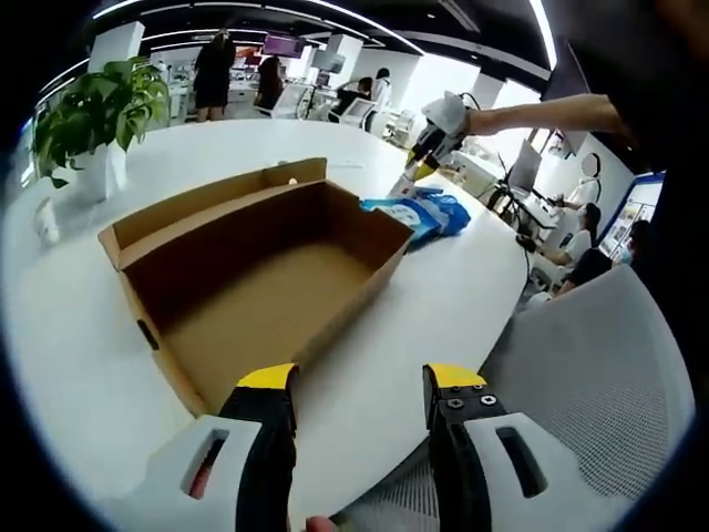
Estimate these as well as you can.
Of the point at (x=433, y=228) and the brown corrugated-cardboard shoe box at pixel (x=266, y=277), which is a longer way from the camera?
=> point at (x=433, y=228)
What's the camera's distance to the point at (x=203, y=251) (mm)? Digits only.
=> 200
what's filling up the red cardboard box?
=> the cardboard box is brown, not red, and it looks empty.
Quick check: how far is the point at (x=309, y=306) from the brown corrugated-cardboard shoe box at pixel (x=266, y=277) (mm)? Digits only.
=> 67
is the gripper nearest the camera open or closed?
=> it's open, with a clear gap between its two yellow-tipped fingers.
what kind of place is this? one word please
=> office
